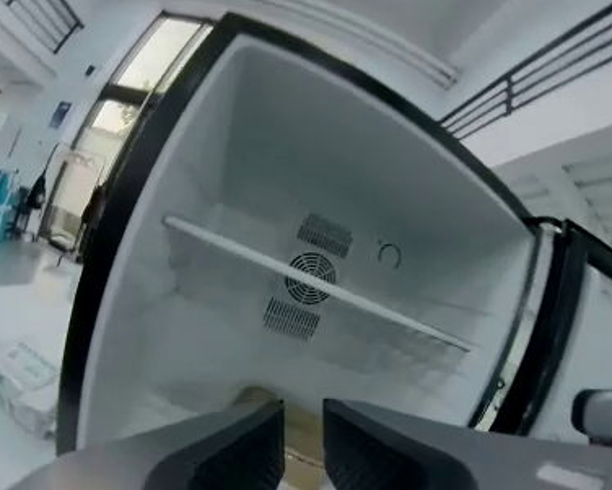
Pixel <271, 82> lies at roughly 202 mm from the camera.
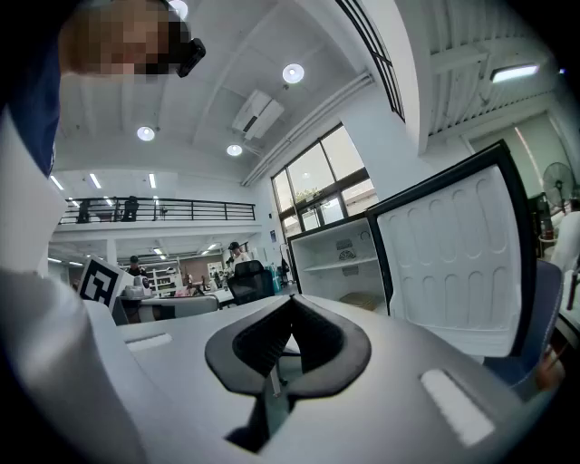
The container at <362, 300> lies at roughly 589 mm from the camera.
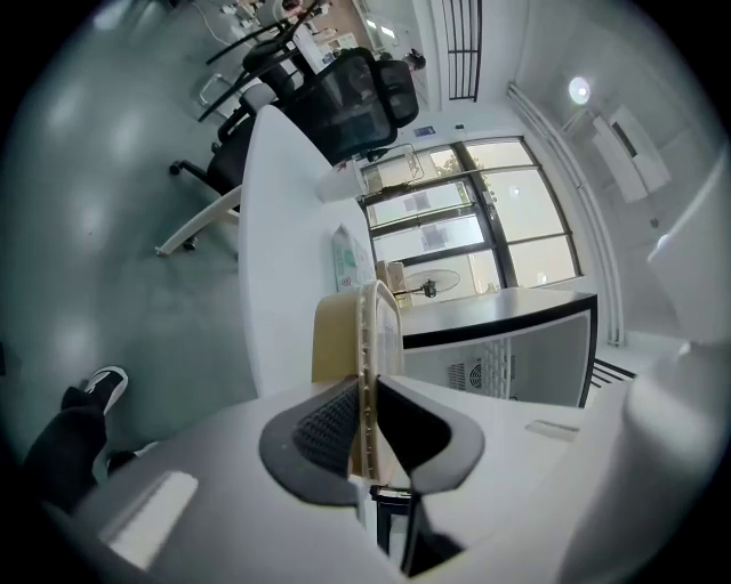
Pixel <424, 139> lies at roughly 2776 mm from the camera.
